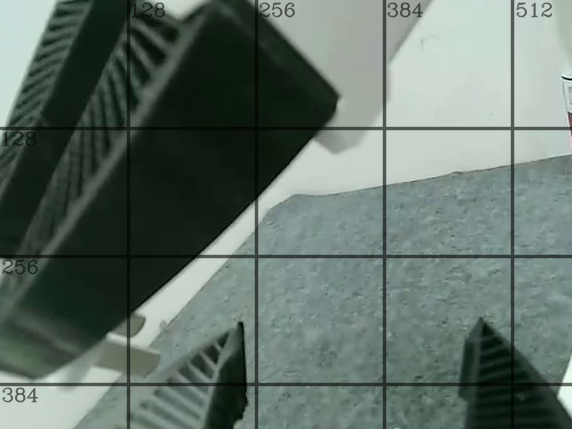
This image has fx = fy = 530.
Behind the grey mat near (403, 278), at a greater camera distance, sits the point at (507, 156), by 102 mm.
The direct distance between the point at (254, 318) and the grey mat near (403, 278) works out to 176 mm.
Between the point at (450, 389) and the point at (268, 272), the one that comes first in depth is the point at (450, 389).
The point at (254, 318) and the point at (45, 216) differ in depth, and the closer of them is the point at (45, 216).
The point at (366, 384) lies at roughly 437 mm from the camera.
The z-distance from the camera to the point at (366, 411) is 412 mm.
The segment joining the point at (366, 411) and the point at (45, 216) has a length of 382 mm.
